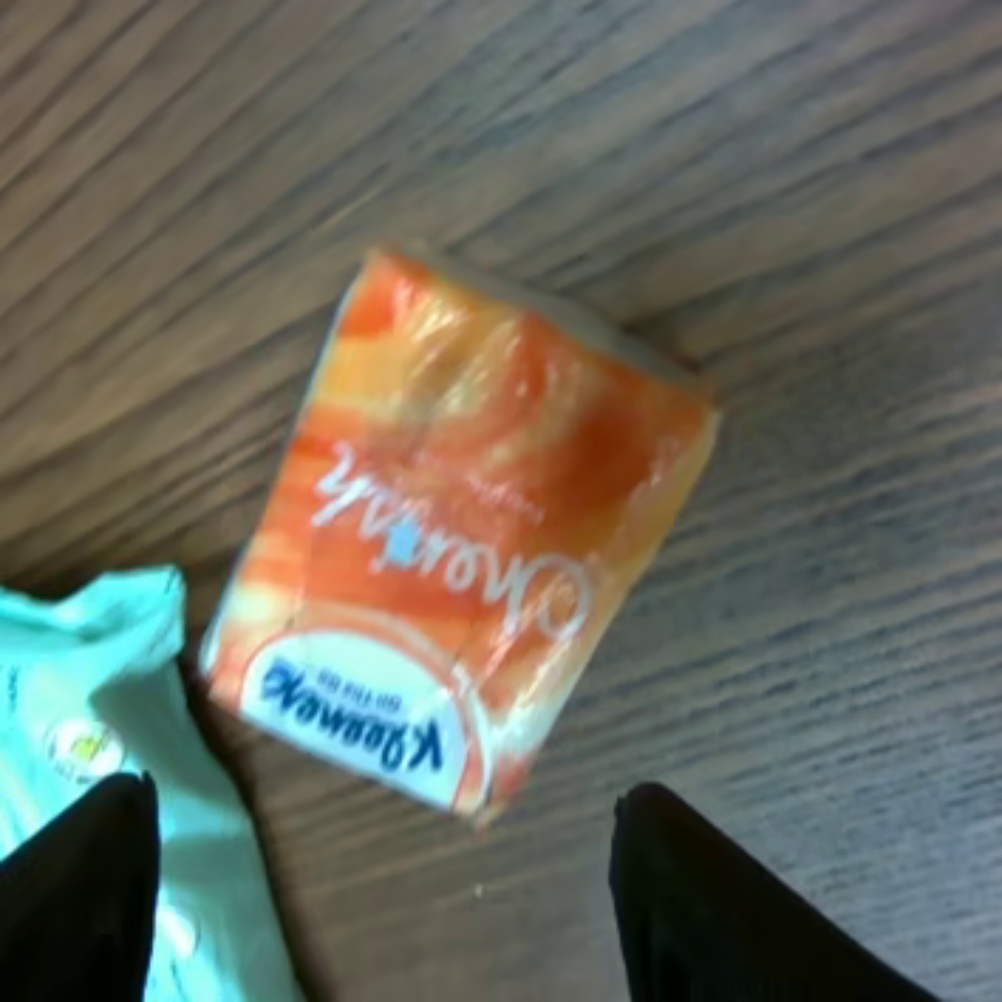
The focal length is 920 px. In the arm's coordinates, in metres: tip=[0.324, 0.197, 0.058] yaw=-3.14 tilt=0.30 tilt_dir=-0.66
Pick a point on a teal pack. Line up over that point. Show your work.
Teal pack: at (15, 692)
Going straight down, the gripper lands at: (459, 668)
Error right in the picture ≈ -0.070 m
Error up in the picture ≈ -0.009 m
Picture right, in the arm's axes = (cos(yaw), sin(yaw)) = (cos(-3.14), sin(-3.14)) = (-1.000, -0.002)
Picture up, in the arm's axes = (-sin(yaw), cos(yaw)) = (0.002, -1.000)
Move = error right · picture right + error up · picture up = -0.070 · (-1.000, -0.002) + (-0.009) · (0.002, -1.000) = (0.070, 0.009) m
Goal = tip + move = (0.324, 0.197) + (0.070, 0.009) = (0.394, 0.206) m
Distance to move = √(0.070² + 0.009²) = 0.071 m
Lined up to begin with (within 0.02 m)? 0.071 ≥ 0.02, so no
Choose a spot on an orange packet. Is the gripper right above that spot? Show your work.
Orange packet: at (499, 445)
Going straight down, the gripper lands at: (459, 668)
Error right in the picture ≈ 0.004 m
Error up in the picture ≈ 0.033 m
Picture right, in the arm's axes = (cos(yaw), sin(yaw)) = (cos(-3.14), sin(-3.14)) = (-1.000, -0.002)
Picture up, in the arm's axes = (-sin(yaw), cos(yaw)) = (0.002, -1.000)
Move = error right · picture right + error up · picture up = 0.004 · (-1.000, -0.002) + 0.033 · (0.002, -1.000) = (-0.004, -0.033) m
Goal = tip + move = (0.324, 0.197) + (-0.004, -0.033) = (0.320, 0.164) m
Distance to move = √((-0.004)² + (-0.033)²) = 0.033 m
Lined up (within 0.02 m)? 0.033 ≥ 0.02, so no
